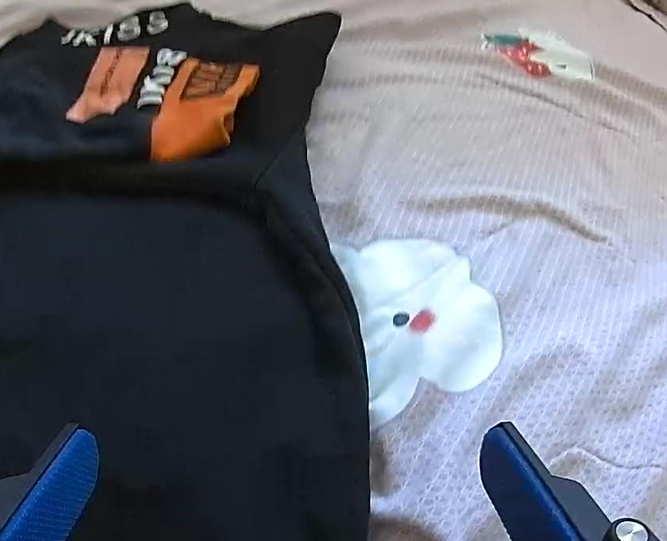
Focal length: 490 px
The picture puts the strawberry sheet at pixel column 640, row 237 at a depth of 254 mm.
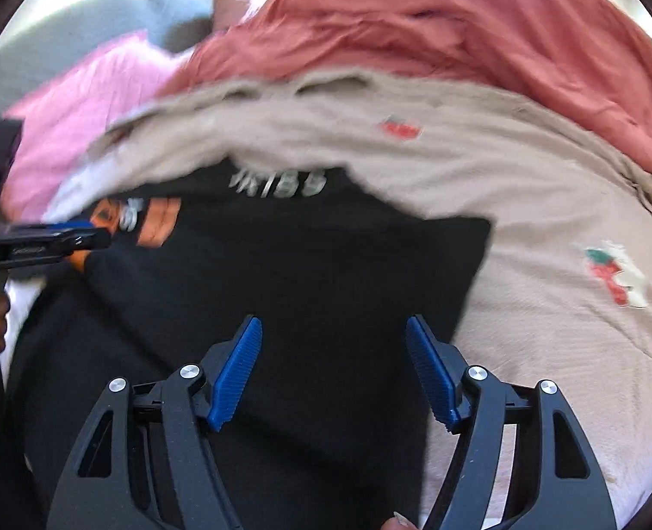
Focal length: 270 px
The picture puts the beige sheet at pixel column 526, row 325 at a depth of 136 mm.
